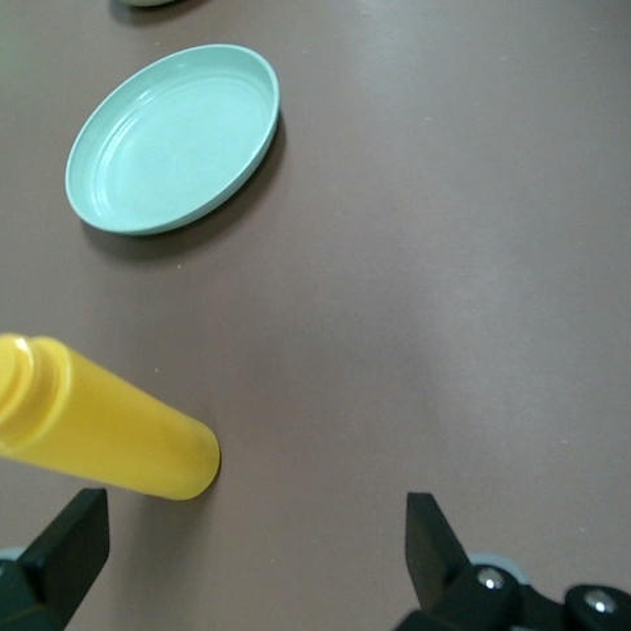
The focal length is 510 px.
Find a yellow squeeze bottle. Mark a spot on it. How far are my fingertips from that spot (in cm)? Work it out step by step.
Where the fingertips would meet: at (261, 502), depth ≈ 16.4 cm
Yellow squeeze bottle: at (30, 400), depth ≈ 18.0 cm
Forward = object depth - fingertip depth = 18.0 - 16.4 = 1.6 cm
Right of the fingertips ≈ -8.3 cm
Down from the fingertips ≈ -3.0 cm
Distance = √(forward² + right² + down²) = √(1.6² + (-8.3)² + (-3.0)²) = 9.0 cm
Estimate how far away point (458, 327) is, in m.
0.289
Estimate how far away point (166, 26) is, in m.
0.542
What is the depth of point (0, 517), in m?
0.338
